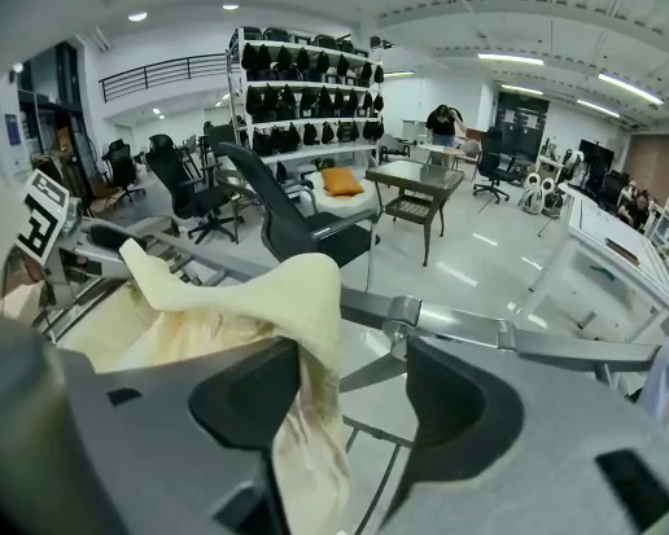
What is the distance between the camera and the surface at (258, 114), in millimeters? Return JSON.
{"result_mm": 1554}
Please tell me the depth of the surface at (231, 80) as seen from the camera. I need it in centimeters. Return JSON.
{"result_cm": 148.2}
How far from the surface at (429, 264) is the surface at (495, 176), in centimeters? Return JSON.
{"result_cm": 237.3}
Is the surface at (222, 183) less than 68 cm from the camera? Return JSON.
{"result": false}
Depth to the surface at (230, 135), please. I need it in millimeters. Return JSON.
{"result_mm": 2104}
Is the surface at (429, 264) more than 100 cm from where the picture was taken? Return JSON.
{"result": true}
